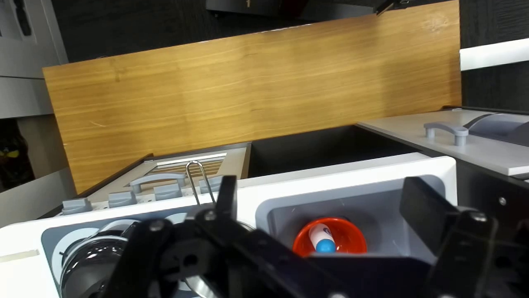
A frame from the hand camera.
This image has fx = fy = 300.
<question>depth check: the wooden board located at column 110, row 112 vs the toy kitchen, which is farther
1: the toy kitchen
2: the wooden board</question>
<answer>2</answer>
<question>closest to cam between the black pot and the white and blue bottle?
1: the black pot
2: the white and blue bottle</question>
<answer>1</answer>
